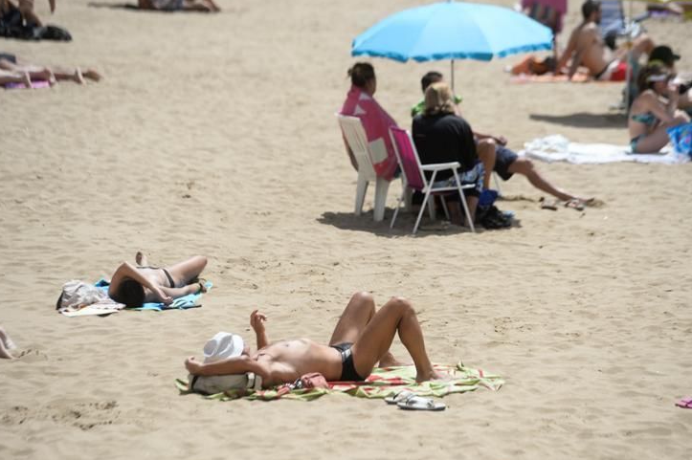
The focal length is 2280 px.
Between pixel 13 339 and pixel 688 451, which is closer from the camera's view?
pixel 688 451

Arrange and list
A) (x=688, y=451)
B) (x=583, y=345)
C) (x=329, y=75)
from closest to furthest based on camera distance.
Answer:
(x=688, y=451) < (x=583, y=345) < (x=329, y=75)

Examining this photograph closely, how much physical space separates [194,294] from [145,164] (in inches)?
277

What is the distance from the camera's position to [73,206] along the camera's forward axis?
19.3 metres

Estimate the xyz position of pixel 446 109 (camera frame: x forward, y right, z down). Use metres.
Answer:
(18.34, 0.81, -0.97)

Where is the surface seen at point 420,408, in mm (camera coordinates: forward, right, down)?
(11004, 361, 866)

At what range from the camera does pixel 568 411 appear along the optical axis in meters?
10.9

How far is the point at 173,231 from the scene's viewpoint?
1823cm

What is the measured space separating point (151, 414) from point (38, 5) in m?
29.8

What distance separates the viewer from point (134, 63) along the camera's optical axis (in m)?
31.6

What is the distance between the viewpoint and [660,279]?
15630 mm

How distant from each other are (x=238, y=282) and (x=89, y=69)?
1319cm

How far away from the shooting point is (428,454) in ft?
32.4

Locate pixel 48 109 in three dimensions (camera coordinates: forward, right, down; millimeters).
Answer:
(25269, -3302, -1338)

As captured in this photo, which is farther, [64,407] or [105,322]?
[105,322]

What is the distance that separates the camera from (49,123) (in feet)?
79.1

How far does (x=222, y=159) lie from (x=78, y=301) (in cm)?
879

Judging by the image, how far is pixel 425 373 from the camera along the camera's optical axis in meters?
11.7

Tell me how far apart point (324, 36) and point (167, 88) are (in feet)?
30.3

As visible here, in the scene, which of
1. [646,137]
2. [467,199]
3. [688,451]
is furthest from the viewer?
[646,137]

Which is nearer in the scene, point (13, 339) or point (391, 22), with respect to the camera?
point (13, 339)

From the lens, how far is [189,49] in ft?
113

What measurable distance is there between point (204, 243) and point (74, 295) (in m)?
3.34
